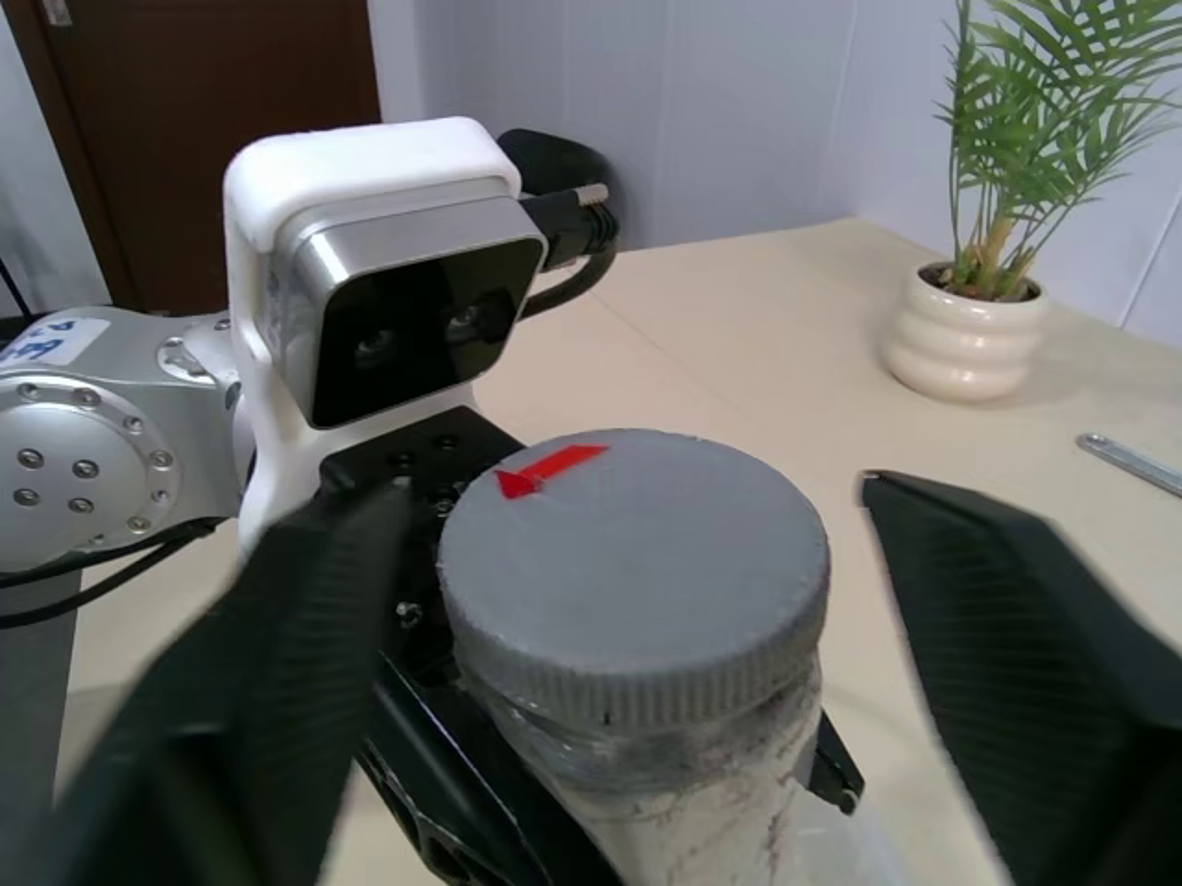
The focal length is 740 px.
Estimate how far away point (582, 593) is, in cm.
7.8
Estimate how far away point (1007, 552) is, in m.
0.073
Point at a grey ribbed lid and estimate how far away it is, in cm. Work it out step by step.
Location: (641, 595)
Opposite edges: (442, 580), (828, 580)
Size in pixels = 828 - 442 = 386 px
Real size ≈ 4.3 cm
Depth = focal length · real size / size in pixels = 740 · 4.3 / 386 = 8.2 cm
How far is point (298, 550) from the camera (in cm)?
7.4
